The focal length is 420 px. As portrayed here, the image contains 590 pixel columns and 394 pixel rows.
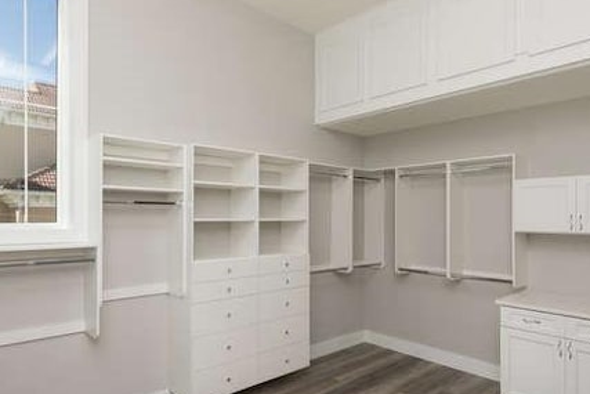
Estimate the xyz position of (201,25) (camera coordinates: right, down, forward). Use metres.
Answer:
(-0.74, -1.34, 3.38)

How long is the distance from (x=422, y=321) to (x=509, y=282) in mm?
1003

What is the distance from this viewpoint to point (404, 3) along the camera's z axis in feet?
11.4

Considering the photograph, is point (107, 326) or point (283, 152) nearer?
point (107, 326)

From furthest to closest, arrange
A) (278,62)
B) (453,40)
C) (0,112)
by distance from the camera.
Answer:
(278,62) → (453,40) → (0,112)

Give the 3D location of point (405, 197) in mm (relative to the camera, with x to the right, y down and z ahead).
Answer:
(1152, 9, 4340)

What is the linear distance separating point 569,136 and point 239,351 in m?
3.05

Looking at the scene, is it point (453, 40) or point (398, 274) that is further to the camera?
point (398, 274)

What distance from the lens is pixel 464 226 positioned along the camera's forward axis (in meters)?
3.89

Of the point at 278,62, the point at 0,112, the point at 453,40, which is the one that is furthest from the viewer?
the point at 278,62

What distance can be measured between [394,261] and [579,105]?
213 centimetres

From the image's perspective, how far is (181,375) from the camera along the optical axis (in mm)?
2928

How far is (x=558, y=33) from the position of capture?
8.51ft

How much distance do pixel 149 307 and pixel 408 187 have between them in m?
2.76

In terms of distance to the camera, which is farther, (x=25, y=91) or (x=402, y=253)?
(x=402, y=253)

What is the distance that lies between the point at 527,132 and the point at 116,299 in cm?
346

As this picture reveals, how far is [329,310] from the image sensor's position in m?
4.31

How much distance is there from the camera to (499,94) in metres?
3.13

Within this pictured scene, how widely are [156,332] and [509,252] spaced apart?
9.79ft

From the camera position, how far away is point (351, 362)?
3.98 m

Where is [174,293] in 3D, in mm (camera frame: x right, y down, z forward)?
(-881, 715, 3036)

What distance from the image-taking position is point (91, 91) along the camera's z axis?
2814mm

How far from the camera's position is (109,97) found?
2.89m
